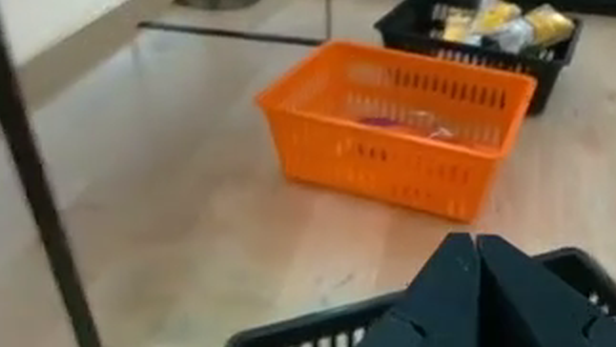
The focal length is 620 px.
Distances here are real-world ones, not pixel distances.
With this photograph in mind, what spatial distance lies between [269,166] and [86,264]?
0.414 feet

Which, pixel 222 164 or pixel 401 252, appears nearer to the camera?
pixel 401 252

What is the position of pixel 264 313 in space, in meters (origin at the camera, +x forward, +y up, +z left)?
(0.315, -0.069, 0.020)

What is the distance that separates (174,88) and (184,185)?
14.0cm

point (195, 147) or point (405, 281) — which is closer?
point (405, 281)

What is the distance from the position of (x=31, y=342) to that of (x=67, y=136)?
186 mm

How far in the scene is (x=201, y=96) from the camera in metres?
0.511

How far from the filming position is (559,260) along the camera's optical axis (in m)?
0.259

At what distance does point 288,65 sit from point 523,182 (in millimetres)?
245

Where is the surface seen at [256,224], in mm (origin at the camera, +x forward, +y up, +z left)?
(373, -29, 28)

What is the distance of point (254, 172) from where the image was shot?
41.7 cm

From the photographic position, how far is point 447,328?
0.070m

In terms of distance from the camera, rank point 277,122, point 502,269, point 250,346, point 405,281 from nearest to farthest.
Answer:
point 502,269
point 250,346
point 405,281
point 277,122

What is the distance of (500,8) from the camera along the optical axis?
50.2 cm

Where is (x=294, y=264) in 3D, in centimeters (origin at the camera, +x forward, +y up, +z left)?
(34.4, -4.9, 0.6)

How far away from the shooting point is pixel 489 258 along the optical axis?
0.091 m

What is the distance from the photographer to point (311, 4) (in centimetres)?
69.2

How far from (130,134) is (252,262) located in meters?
0.167

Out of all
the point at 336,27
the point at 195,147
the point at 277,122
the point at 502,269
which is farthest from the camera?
the point at 336,27

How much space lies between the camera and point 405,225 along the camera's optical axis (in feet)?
1.198

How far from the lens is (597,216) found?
36.4 cm

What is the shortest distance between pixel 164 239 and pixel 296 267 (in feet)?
0.258

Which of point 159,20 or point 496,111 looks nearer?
point 496,111
